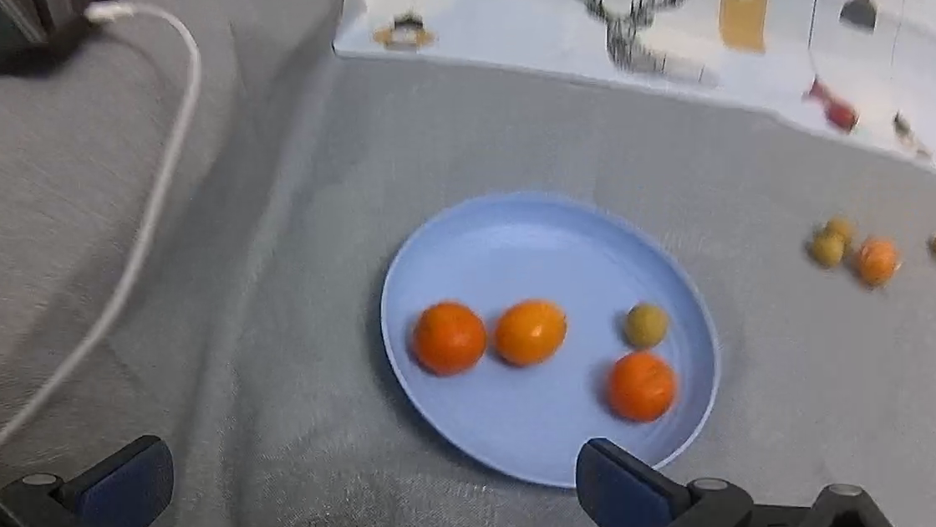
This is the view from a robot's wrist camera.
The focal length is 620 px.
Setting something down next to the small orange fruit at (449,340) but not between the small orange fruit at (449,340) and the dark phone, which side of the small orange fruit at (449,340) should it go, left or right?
Right
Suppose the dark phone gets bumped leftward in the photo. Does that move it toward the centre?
No
